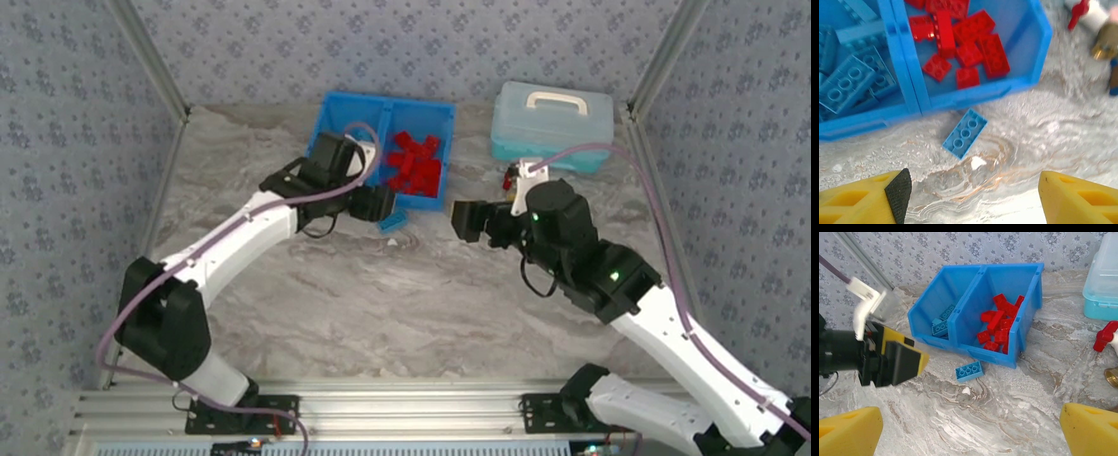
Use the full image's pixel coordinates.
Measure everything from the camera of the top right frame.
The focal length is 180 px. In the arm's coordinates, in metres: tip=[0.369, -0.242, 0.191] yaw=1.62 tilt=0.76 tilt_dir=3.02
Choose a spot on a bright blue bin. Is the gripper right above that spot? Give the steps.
Bright blue bin: pixel (973, 95)
Spot straight below the gripper: (953, 173)
Offset right in the image ≈ 0.017 m
Offset up in the image ≈ 0.089 m
Image right, in the arm's axes = (cos(yaw), sin(yaw)) = (cos(1.62), sin(1.62)) = (-0.049, 0.999)
Image up, in the arm's axes = (-sin(yaw), cos(yaw)) = (-0.999, -0.049)
Move = offset right × image right + offset up × image up = 0.017 × (-0.049, 0.999) + 0.089 × (-0.999, -0.049) = (-0.090, 0.013) m
Target = tip + move = (0.369, -0.242) + (-0.090, 0.013) = (0.279, -0.229) m
Distance to move = √((-0.090)² + 0.013²) = 0.091 m
Lined up (within 0.02 m)? 0.091 ≥ 0.02, so no
